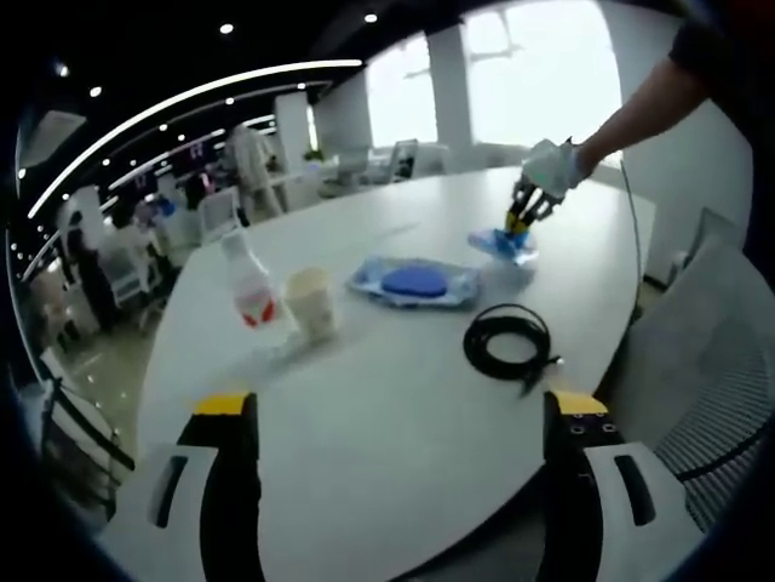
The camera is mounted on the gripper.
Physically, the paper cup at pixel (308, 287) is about 10.0 cm in length.
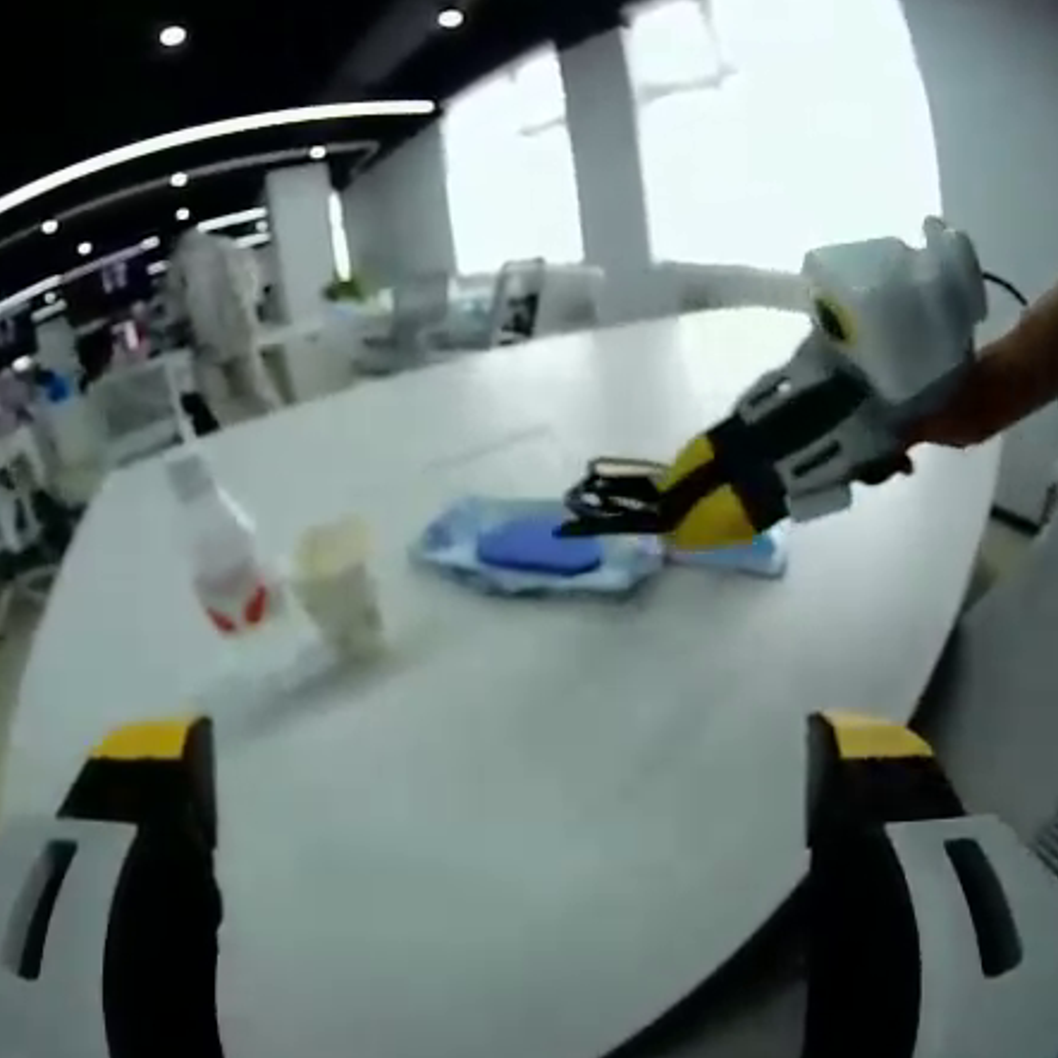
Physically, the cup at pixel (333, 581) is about 9.5 cm in length.
